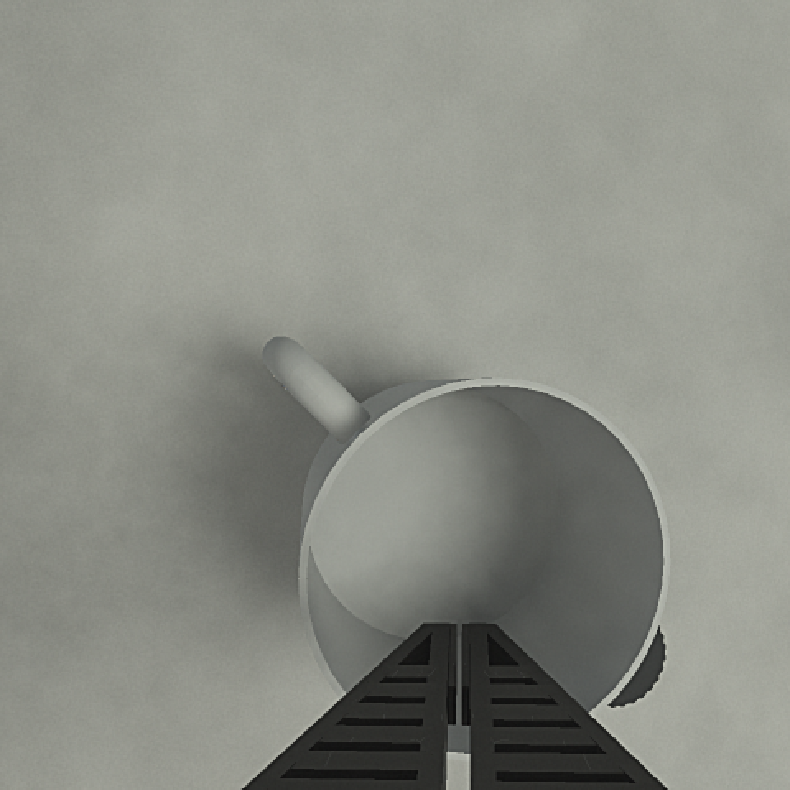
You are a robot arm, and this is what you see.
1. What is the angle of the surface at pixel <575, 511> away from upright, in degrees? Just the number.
1
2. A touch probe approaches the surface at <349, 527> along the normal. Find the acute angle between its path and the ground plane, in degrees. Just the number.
90
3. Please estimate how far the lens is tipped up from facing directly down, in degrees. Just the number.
7
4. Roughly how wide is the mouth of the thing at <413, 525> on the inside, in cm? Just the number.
8.5
